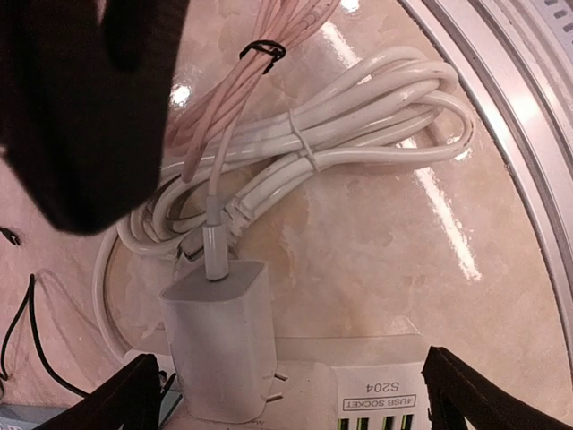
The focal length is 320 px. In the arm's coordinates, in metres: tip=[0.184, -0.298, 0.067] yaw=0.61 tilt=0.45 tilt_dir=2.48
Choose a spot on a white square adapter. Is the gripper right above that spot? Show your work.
White square adapter: pixel (219, 331)
Spot straight below the gripper: (307, 311)
Gap right in the image ≈ -0.017 m
Gap up in the image ≈ 0.021 m (measured in the arm's xy plane; from this camera angle, the point appears below the landing spot)
Image right, in the arm's axes = (cos(yaw), sin(yaw)) = (cos(0.61), sin(0.61)) = (0.820, 0.573)
Image up, in the arm's axes = (-sin(yaw), cos(yaw)) = (-0.573, 0.820)
Move = gap right × image right + gap up × image up = -0.017 × (0.820, 0.573) + 0.021 × (-0.573, 0.820) = (-0.026, 0.007) m
New position = tip + move = (0.184, -0.298) + (-0.026, 0.007) = (0.158, -0.291) m
Distance to move = √((-0.026)² + 0.007²) = 0.027 m
Lined up (within 0.02 m)? 0.027 ≥ 0.02, so no
